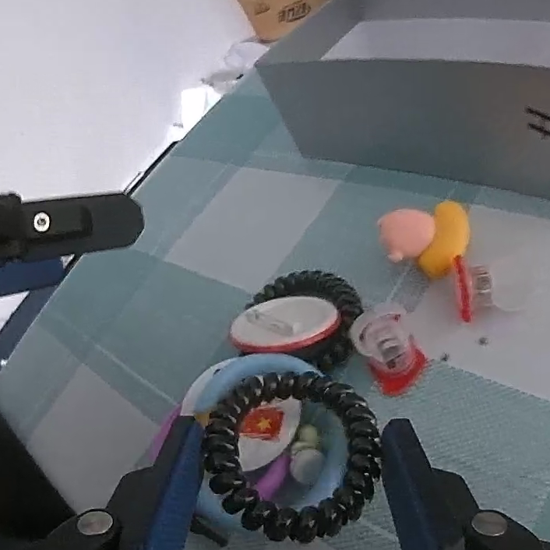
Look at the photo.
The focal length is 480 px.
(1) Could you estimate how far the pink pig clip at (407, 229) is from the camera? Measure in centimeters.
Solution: approximately 16.7 cm
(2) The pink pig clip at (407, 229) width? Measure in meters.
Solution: approximately 0.031 m
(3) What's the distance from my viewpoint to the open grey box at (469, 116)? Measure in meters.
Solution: approximately 0.166 m
